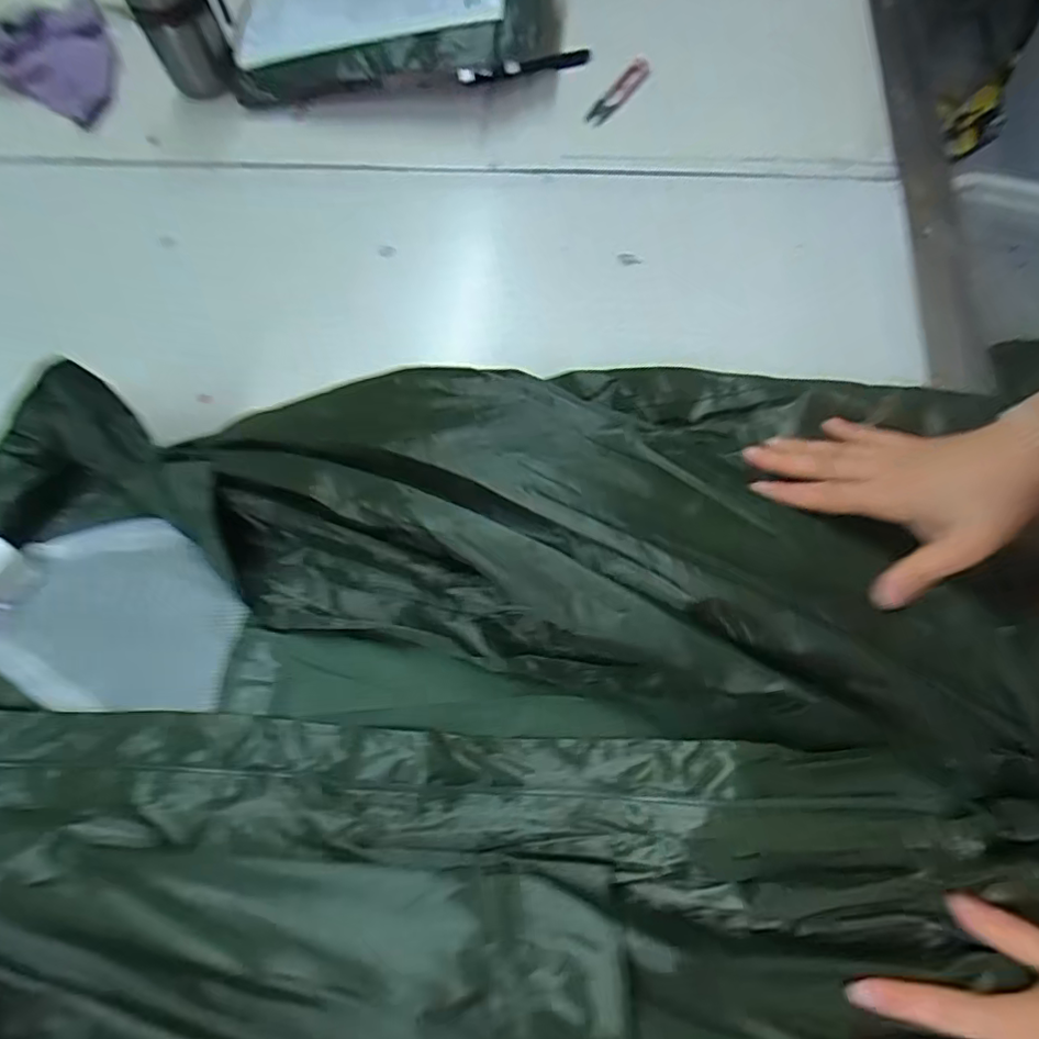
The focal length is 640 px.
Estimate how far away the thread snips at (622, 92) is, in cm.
65.5
